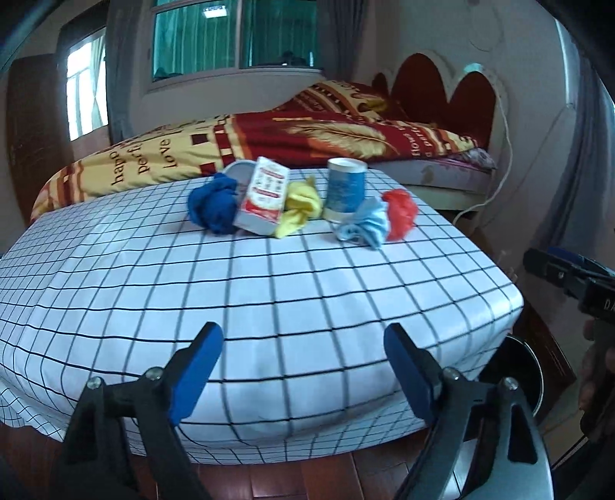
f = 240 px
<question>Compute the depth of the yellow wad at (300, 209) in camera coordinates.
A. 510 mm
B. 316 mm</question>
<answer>B.</answer>
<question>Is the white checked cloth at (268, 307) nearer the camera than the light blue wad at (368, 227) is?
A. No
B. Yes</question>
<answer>B.</answer>
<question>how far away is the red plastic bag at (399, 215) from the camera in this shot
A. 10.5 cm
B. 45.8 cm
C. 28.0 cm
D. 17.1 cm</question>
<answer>C.</answer>
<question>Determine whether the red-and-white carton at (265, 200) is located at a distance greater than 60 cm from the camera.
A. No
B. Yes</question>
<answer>A.</answer>
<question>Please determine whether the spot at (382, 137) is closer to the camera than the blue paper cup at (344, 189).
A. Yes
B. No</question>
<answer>B.</answer>
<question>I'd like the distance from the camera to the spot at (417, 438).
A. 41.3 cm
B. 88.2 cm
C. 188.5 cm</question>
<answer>A.</answer>
